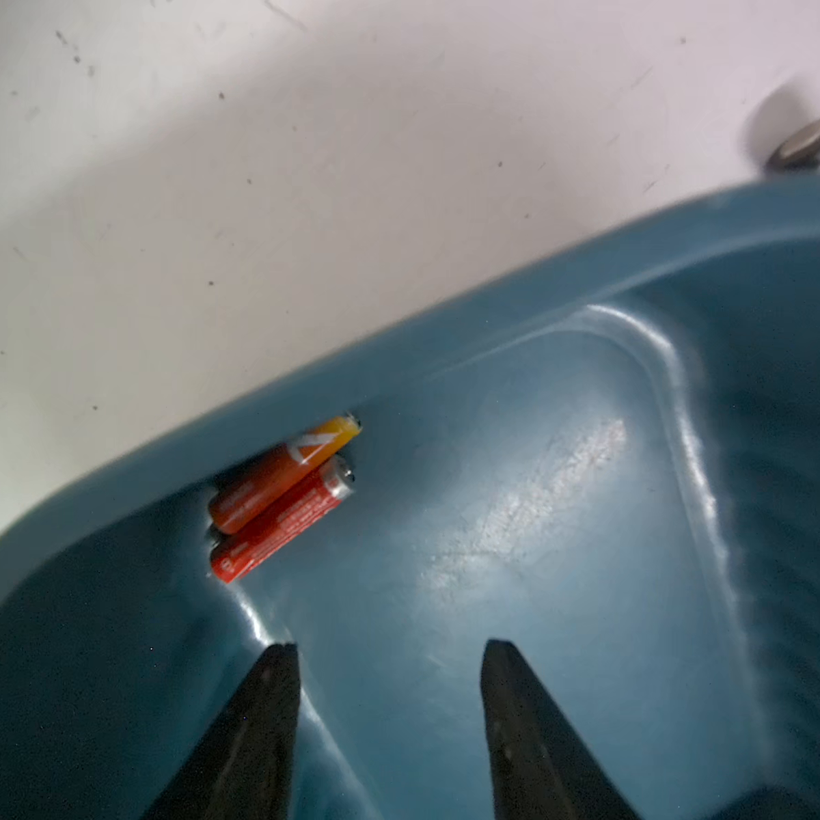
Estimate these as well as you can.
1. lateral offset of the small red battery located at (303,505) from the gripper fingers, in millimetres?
From here, 23 mm left.
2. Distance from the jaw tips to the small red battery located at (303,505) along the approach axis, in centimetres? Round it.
Something like 3 cm.
